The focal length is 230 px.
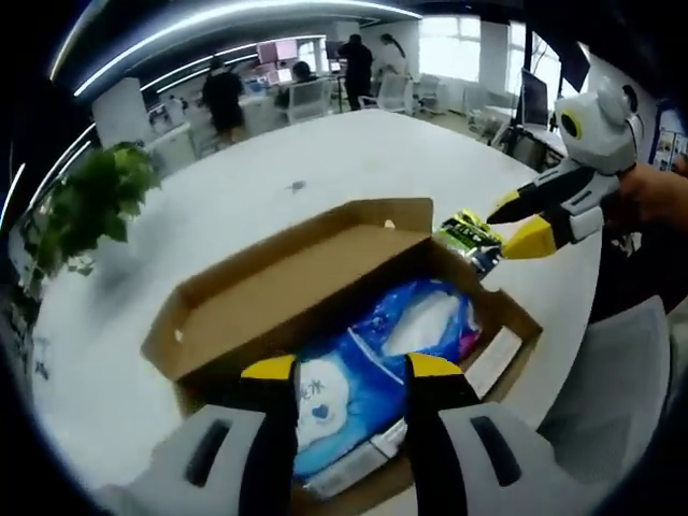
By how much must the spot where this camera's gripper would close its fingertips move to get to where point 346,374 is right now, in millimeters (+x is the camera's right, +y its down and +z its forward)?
(-3, 58, 64)

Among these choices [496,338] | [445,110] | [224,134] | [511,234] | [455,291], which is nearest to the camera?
[496,338]

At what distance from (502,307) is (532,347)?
0.166ft

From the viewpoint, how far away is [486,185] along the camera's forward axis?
461 mm

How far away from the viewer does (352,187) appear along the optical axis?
1.517ft

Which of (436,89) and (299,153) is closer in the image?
(299,153)

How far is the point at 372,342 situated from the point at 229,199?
0.470 meters

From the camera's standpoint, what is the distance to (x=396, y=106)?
2391 millimetres

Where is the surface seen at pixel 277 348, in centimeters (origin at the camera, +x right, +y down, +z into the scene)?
(-6.6, 8.2, 18.2)

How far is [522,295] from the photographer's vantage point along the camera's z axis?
262mm

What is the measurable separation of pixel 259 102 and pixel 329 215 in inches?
113.21

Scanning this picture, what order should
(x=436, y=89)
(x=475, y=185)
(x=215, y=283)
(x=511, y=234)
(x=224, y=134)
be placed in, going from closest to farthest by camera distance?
(x=215, y=283) → (x=511, y=234) → (x=475, y=185) → (x=224, y=134) → (x=436, y=89)

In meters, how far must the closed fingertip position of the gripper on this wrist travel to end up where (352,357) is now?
0.082

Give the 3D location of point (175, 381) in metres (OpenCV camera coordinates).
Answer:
(-0.149, 0.105, 0.126)

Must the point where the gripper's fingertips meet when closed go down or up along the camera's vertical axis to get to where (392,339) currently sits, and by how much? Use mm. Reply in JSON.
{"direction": "down", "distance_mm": 26}

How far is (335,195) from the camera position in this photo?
0.444 meters

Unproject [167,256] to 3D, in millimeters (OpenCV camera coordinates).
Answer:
(-386, 0, 358)

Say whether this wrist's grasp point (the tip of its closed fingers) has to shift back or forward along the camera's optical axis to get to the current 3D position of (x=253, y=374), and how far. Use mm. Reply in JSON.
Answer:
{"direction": "back", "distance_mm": 46}

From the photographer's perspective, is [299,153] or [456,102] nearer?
[299,153]

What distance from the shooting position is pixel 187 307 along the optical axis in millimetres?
247

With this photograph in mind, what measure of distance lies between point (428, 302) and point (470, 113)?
2.726m

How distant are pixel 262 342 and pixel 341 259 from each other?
0.399ft

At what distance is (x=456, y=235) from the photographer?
0.346 m

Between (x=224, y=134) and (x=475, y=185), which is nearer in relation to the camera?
(x=475, y=185)

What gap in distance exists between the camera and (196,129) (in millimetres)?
2052

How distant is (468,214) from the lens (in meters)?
0.384

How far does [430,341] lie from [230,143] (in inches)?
116.13
